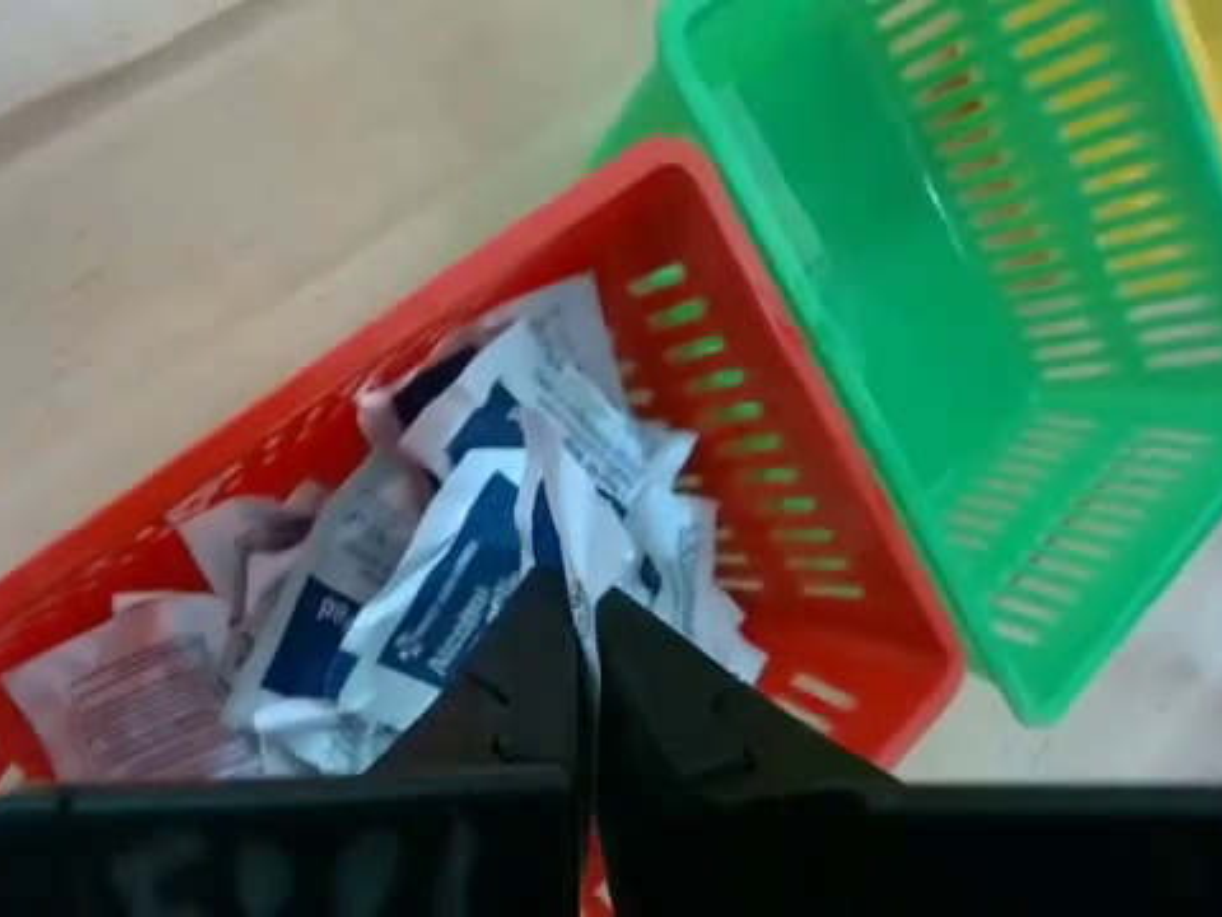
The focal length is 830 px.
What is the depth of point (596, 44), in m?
0.18
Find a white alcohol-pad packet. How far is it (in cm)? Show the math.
Position in the image: (365, 523)
Opposite edges: (278, 697), (394, 461)
Size in pixels = √((394 − 278)² + (697 − 461)²) = 263 px
Actual size ≈ 4.0 cm
Distance from the camera = focal length × actual size ÷ size in pixels = 830 × 4.0 ÷ 263 = 12.6 cm
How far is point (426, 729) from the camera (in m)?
0.07
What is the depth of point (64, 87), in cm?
14.4
